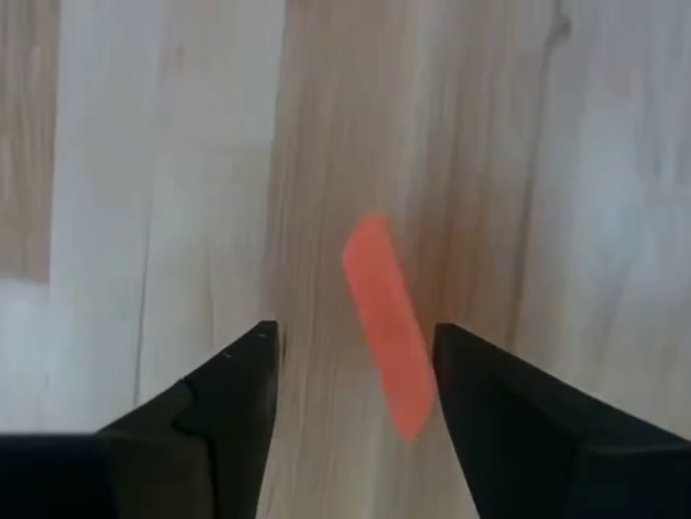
From the lens, the surface at column 23, row 238 is about 0.172 m away.
The 3D distance between the surface at column 311, row 25 and the orange stick at pixel column 385, row 326 comes to 0.094 m.
Seen from the camera, the orange stick at pixel column 385, row 326 lies at a depth of 0.141 m.
The actual distance between the surface at column 683, row 38 and the surface at column 445, row 169 is close to 0.063 m.
When the surface at column 35, row 209 and the surface at column 445, row 169 are compared by distance to the camera, the closer is the surface at column 445, row 169.
From where the picture was taken, the surface at column 120, row 278 is about 0.162 m away.
